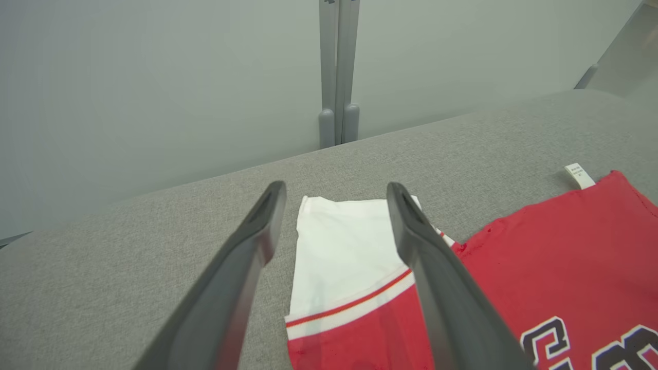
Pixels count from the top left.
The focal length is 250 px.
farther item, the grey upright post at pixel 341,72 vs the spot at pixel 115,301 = grey upright post at pixel 341,72
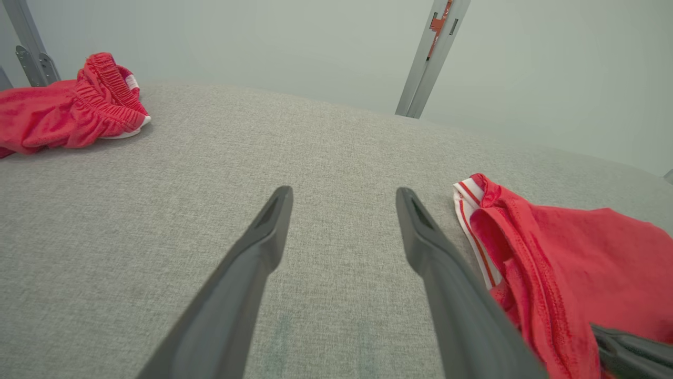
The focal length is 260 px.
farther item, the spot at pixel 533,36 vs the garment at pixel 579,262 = spot at pixel 533,36
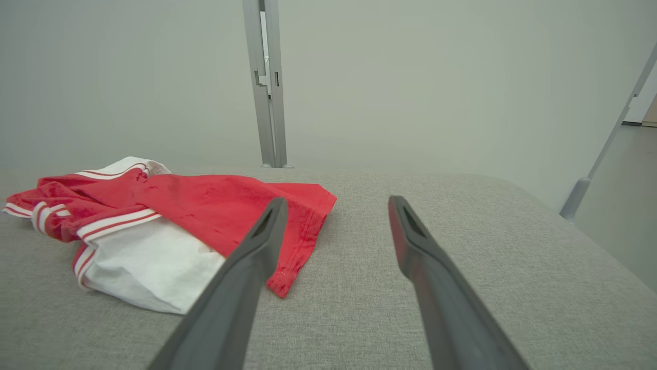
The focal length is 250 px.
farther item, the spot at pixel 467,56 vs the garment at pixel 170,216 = spot at pixel 467,56
